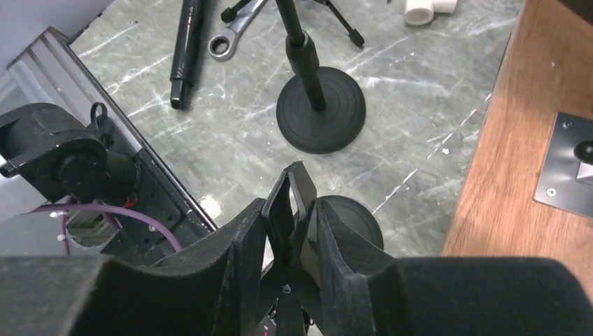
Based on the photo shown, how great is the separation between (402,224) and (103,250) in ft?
1.228

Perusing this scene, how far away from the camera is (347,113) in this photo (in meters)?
0.358

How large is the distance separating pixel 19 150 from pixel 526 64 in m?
0.511

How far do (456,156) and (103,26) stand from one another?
54.2 cm

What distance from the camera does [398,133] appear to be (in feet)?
1.173

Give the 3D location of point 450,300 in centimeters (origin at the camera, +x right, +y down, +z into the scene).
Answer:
(1.5, 1.4, 3.1)

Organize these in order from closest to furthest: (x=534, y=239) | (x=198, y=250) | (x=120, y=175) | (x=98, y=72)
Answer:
(x=198, y=250) < (x=534, y=239) < (x=120, y=175) < (x=98, y=72)

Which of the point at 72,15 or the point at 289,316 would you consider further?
the point at 72,15

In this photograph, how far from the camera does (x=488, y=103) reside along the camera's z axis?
34.7 centimetres

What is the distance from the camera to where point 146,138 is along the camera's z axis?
0.415 meters

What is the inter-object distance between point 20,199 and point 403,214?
1.202 ft

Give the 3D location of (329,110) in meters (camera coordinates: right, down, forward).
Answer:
(0.033, -0.067, 0.361)

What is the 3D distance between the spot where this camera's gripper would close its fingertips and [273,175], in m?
0.226

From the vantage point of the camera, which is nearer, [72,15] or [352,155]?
[352,155]

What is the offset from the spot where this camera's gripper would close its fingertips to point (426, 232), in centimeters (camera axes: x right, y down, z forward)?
(14.2, 5.4, 18.2)

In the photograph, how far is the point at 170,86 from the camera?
16.73 inches

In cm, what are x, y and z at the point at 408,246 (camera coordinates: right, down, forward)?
(11.7, 8.7, 33.1)

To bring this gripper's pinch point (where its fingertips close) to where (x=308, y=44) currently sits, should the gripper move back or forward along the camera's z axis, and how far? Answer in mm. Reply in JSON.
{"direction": "forward", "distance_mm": 86}

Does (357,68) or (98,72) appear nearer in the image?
(357,68)

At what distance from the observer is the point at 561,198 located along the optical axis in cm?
30.1

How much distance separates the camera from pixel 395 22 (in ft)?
1.264

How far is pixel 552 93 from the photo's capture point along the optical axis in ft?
1.066

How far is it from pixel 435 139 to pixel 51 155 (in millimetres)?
385

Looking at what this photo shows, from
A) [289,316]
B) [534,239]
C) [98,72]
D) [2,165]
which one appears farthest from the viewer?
[98,72]

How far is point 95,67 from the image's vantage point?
455mm

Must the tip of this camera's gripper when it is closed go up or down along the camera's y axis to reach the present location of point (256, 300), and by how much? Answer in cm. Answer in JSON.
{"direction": "down", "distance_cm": 2.9}

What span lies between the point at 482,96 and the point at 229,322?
0.378 meters
